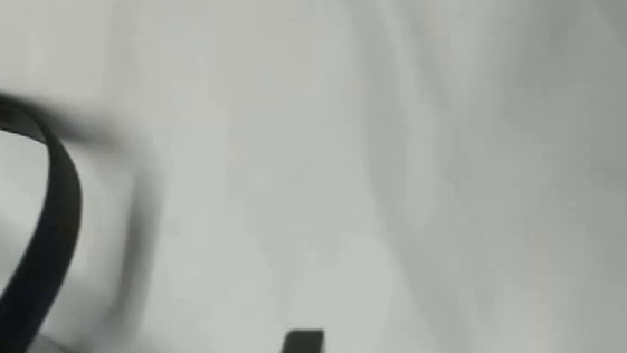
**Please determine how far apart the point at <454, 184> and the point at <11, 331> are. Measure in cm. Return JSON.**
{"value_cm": 15}

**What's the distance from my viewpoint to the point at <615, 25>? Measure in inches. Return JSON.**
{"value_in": 10}

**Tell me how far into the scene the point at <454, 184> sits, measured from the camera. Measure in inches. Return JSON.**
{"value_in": 11}

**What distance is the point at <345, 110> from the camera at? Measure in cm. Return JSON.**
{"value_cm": 28}

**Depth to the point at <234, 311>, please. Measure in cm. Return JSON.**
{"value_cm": 32}

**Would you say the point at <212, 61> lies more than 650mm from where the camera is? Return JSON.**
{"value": false}

